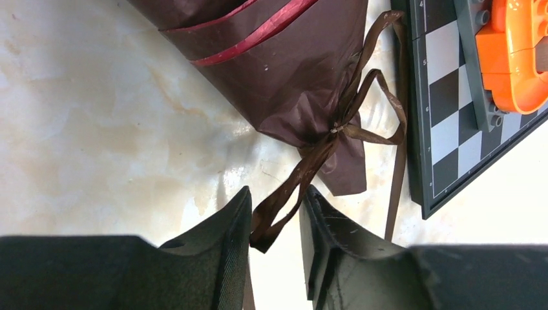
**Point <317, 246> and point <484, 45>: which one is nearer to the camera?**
point <317, 246>

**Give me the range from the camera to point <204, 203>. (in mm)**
163

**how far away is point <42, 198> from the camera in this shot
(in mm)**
124

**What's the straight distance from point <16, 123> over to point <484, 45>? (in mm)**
273

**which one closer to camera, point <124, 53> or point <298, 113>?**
point <124, 53>

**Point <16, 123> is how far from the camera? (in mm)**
112

